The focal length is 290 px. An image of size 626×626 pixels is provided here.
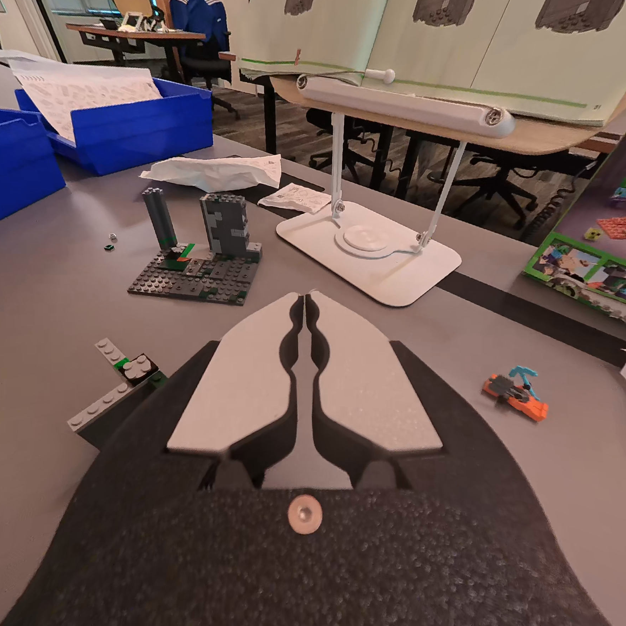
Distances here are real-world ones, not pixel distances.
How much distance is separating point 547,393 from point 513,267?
196 millimetres

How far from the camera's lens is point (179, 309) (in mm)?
292

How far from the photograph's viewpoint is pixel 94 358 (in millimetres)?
246

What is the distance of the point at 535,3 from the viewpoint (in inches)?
8.31

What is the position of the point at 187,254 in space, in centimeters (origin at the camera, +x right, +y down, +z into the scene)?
(-15.6, -7.2, 35.0)

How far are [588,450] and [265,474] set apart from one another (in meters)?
0.241

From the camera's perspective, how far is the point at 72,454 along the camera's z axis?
0.629 ft

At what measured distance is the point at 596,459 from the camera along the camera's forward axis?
0.217m

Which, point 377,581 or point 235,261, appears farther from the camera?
point 235,261

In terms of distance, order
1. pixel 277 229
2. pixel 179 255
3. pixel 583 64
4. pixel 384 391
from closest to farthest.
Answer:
pixel 384 391, pixel 583 64, pixel 179 255, pixel 277 229

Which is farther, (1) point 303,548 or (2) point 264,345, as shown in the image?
(2) point 264,345

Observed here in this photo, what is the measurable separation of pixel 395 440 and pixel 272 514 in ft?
0.103

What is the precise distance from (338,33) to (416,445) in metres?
0.356

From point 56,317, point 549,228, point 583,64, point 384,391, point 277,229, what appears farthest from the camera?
point 549,228

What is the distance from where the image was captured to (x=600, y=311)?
33.6 cm

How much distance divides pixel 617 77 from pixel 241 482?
324 millimetres

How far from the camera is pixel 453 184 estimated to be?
2.155 metres

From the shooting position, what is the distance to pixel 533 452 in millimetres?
217

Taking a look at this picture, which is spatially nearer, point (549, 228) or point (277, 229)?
point (277, 229)

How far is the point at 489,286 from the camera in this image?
356 millimetres

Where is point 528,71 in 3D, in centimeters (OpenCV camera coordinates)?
(16.1, -18.1, 21.9)

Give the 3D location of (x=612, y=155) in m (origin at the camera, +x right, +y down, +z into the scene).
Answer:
(0.287, -0.152, 0.284)

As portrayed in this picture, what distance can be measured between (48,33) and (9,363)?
303.73 inches
